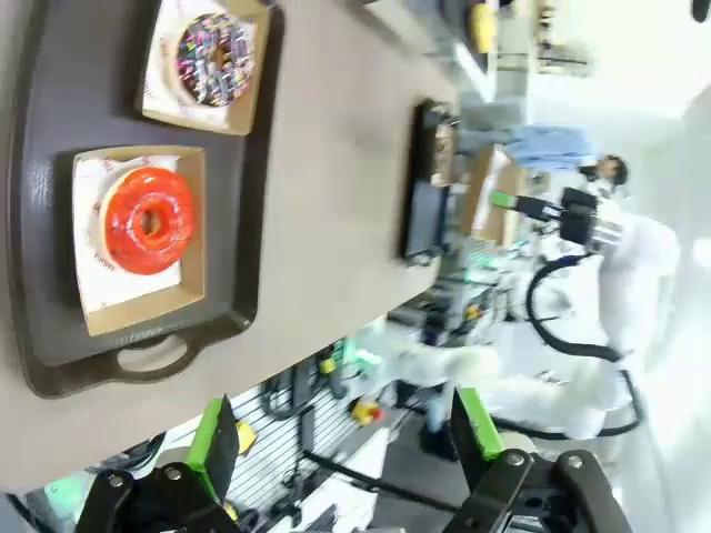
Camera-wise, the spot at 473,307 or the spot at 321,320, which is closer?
the spot at 321,320

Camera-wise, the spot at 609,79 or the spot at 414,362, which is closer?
the spot at 414,362

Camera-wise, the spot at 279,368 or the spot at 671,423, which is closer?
the spot at 279,368

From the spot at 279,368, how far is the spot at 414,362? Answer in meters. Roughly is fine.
approximately 0.6 m

